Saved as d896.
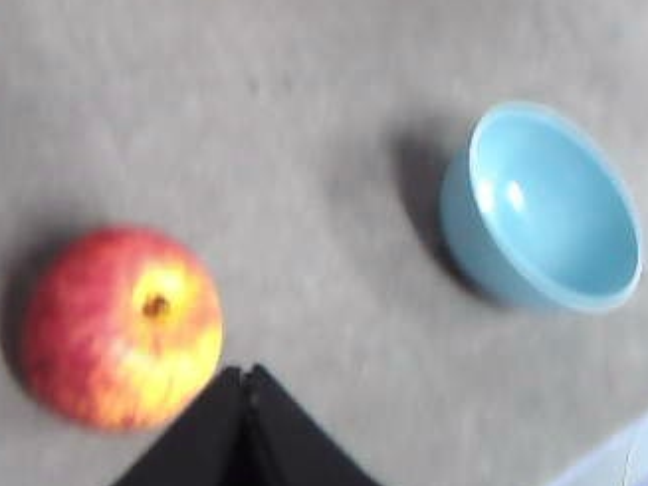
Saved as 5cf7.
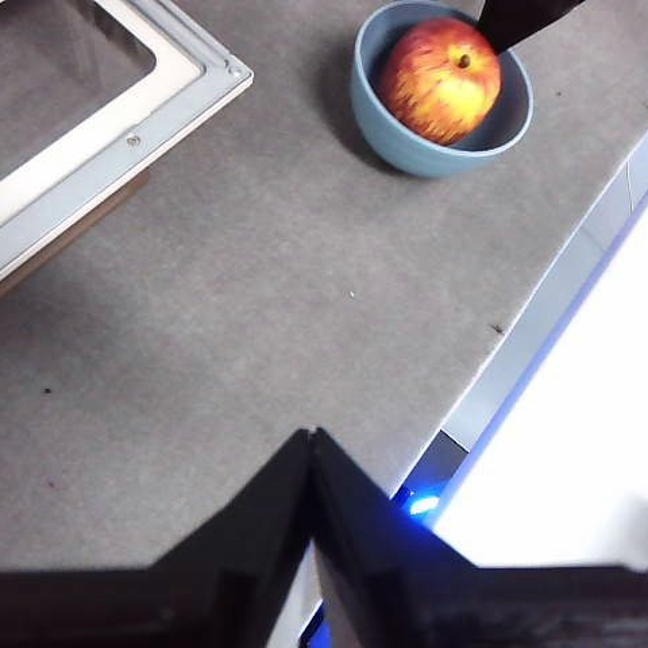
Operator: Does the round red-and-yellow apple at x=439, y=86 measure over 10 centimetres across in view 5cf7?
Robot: nope
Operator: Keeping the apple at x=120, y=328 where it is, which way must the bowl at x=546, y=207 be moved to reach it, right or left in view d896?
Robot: left
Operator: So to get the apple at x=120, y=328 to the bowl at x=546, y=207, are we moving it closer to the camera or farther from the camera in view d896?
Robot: farther
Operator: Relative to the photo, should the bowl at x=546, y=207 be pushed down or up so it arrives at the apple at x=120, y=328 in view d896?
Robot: down
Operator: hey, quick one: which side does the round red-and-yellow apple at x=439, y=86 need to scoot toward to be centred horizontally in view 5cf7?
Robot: left
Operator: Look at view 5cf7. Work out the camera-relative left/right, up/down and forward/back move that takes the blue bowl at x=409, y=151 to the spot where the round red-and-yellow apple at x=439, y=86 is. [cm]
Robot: right 1.5 centimetres / up 3.4 centimetres / back 1.6 centimetres
